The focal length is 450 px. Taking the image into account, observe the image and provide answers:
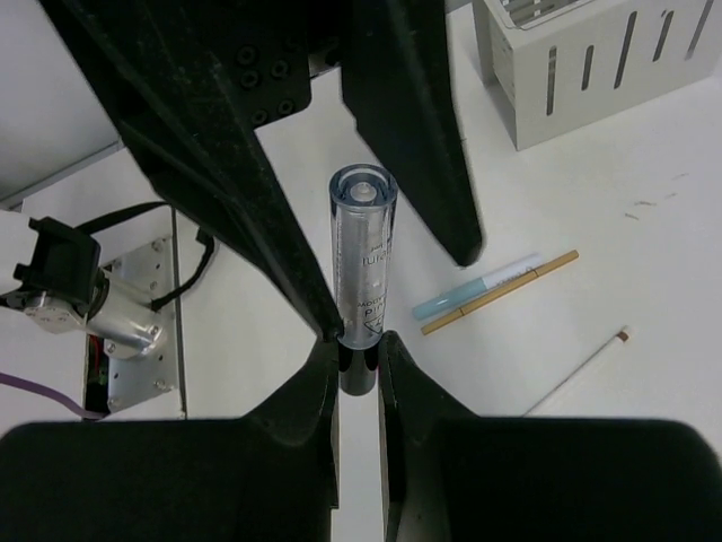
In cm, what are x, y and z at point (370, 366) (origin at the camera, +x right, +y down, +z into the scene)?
(0.0, 2.8, 13.7)

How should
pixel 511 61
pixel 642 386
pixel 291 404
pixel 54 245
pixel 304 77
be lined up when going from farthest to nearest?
pixel 54 245, pixel 511 61, pixel 642 386, pixel 304 77, pixel 291 404

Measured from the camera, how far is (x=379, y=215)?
92 millimetres

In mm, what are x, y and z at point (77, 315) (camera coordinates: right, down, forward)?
(-269, 36, 405)

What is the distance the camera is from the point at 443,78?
0.347 feet

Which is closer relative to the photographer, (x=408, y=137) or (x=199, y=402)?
(x=408, y=137)

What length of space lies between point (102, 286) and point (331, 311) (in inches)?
16.35

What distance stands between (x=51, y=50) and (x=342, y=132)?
0.402m

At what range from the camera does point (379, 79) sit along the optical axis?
0.394 feet

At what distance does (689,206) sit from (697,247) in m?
0.040

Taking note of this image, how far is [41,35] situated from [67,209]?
0.739 feet

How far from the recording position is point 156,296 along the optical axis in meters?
0.514

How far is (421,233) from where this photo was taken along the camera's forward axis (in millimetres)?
448

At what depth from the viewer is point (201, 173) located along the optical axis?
0.105 m

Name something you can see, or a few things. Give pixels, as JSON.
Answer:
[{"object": "clear tube", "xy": [362, 254]}]

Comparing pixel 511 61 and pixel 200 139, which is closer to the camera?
pixel 200 139

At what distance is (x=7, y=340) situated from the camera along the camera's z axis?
0.575 metres

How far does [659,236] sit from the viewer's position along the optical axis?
1.224 ft
